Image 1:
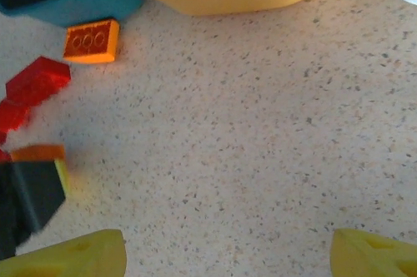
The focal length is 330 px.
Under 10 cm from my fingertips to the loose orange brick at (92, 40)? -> no
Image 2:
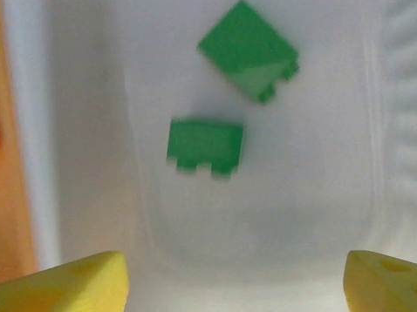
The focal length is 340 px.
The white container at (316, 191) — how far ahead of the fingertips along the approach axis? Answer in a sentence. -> The forward distance from the fingertips along the gripper's pointing direction to the white container at (316, 191) is 7.7 cm.
